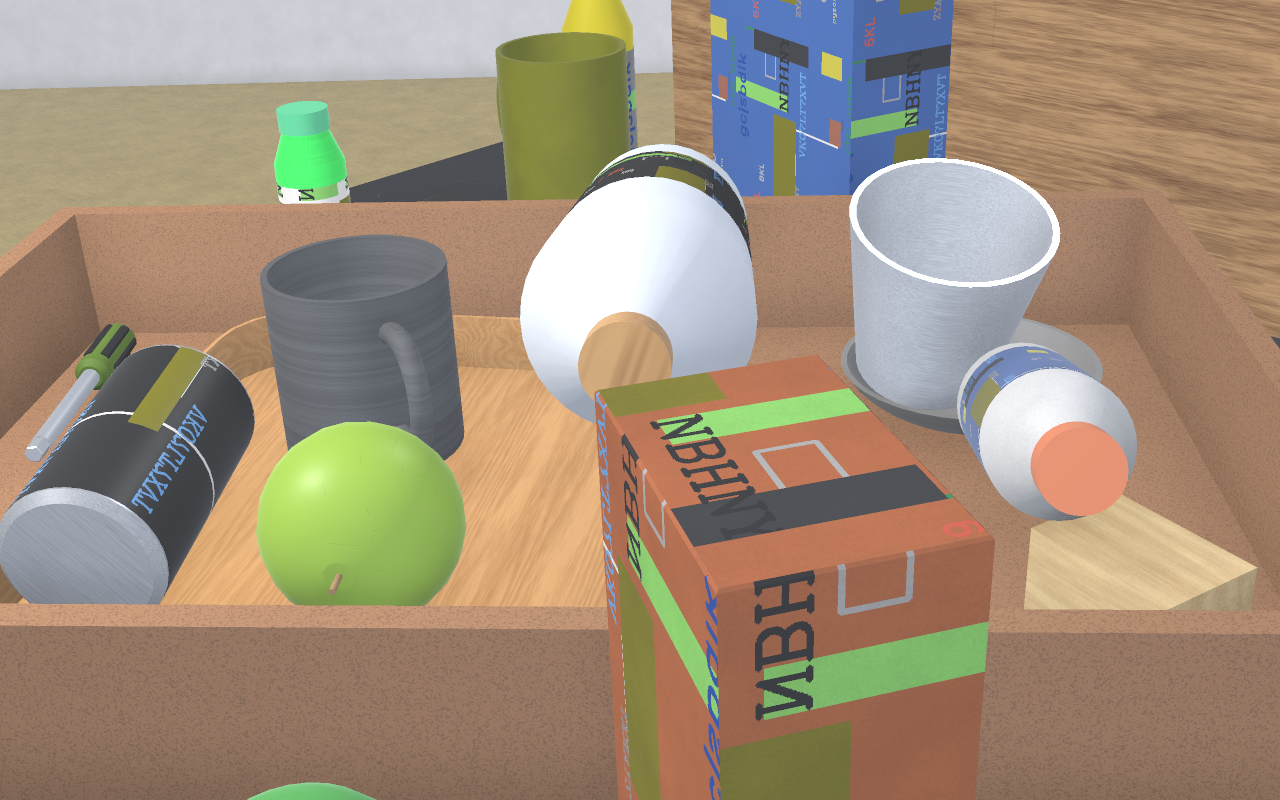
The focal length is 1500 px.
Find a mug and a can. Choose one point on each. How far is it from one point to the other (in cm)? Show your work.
Mug: at (365, 338), depth ≈ 65.1 cm
Can: at (129, 482), depth ≈ 56.7 cm
Difference in the image plane ≈ 9.4 cm
Depth difference = 65.1 - 56.7 = 8.4 cm
Straight-line distance = √(difference in the image plane² + depth difference²) = √(9.4² + 8.4²) = 12.6 cm
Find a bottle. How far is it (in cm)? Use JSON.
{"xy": [642, 279], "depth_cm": 50.8}
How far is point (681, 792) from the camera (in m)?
0.356
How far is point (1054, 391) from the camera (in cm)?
53.1
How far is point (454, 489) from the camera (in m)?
0.567
